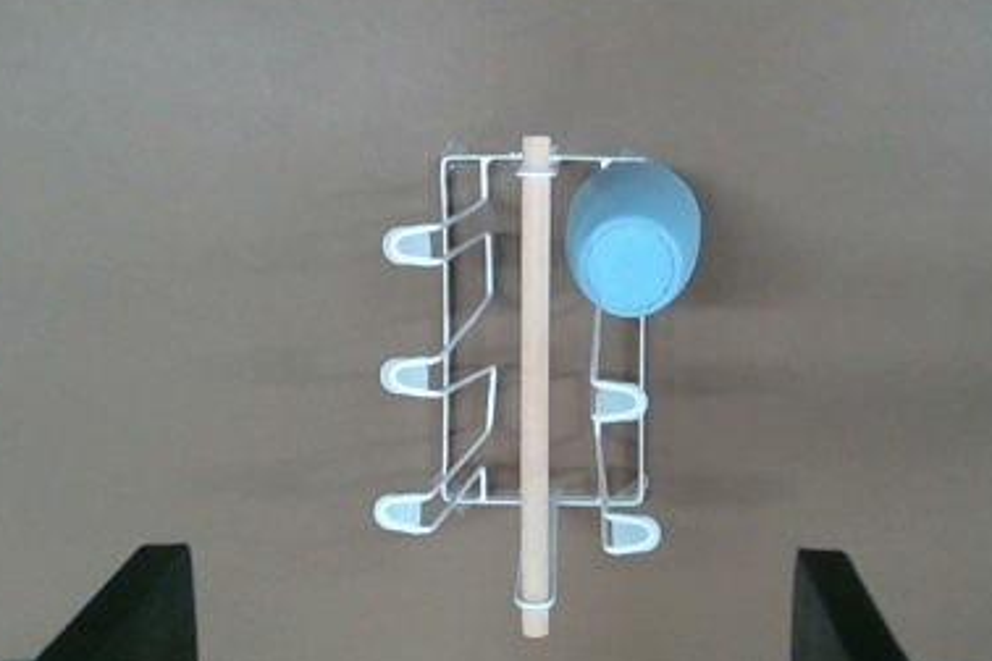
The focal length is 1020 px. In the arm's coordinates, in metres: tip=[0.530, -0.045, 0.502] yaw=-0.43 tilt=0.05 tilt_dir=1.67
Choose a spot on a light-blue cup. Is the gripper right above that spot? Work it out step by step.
Light-blue cup: at (633, 221)
Spot straight below the gripper: (554, 323)
Offset right in the picture ≈ 0.041 m
Offset up in the picture ≈ 0.048 m
Picture right, in the arm's axes = (cos(yaw), sin(yaw)) = (cos(-0.43), sin(-0.43)) = (0.909, -0.417)
Picture up, in the arm's axes = (-sin(yaw), cos(yaw)) = (0.417, 0.909)
Move = offset right × picture right + offset up × picture up = 0.041 × (0.909, -0.417) + 0.048 × (0.417, 0.909) = (0.057, 0.027) m
New position = tip + move = (0.530, -0.045) + (0.057, 0.027) = (0.587, -0.018) m
Length of the move = √(0.057² + 0.027²) = 0.063 m
Lined up (within 0.02 m)? 0.063 ≥ 0.02, so no
